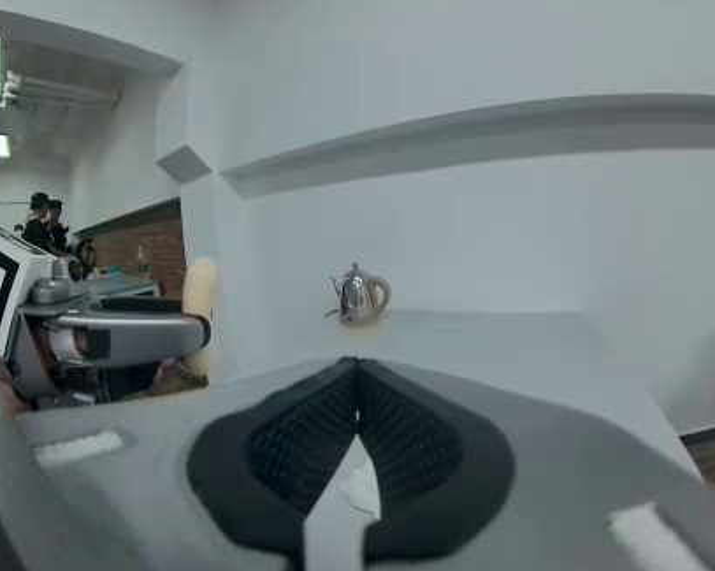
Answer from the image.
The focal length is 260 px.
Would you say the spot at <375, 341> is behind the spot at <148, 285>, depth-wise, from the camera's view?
no

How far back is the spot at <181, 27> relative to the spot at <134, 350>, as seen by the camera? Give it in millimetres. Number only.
712

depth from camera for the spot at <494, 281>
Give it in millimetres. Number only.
906

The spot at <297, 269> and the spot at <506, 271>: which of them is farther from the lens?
spot at <297, 269>

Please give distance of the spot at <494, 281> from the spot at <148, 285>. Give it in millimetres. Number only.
2532

